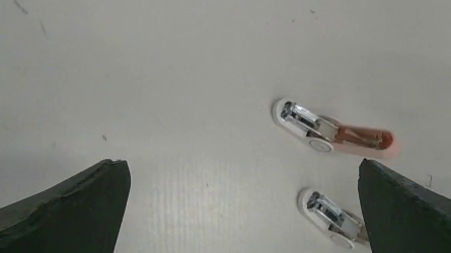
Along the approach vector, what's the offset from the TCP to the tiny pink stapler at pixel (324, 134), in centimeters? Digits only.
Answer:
13.9
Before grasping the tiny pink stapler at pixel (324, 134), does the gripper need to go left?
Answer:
no
